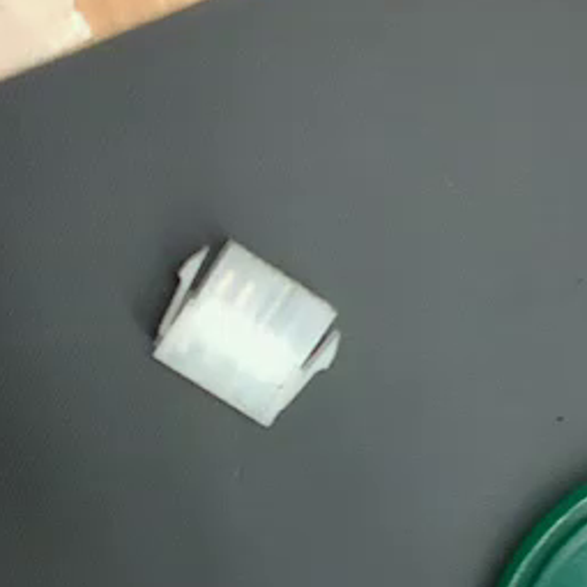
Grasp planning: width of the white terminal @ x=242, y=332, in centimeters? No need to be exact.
3 cm

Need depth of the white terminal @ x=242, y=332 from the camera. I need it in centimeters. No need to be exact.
24 cm

